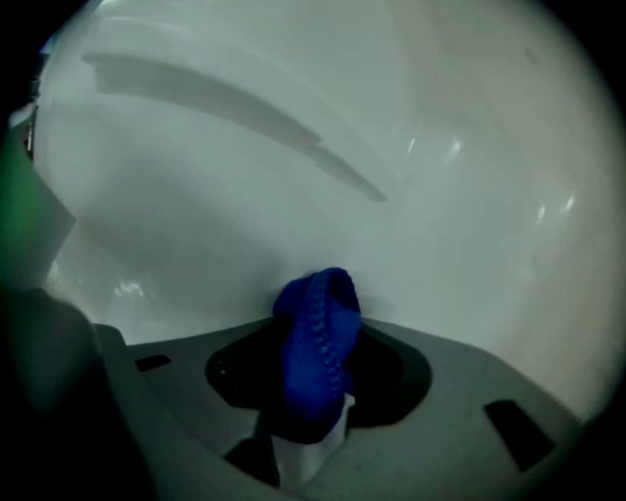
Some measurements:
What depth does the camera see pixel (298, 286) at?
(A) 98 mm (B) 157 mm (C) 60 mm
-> A
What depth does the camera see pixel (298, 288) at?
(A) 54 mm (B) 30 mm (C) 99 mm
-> C
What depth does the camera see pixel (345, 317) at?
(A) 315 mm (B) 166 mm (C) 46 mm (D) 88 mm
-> D
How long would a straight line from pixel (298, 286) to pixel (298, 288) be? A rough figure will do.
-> 2 mm
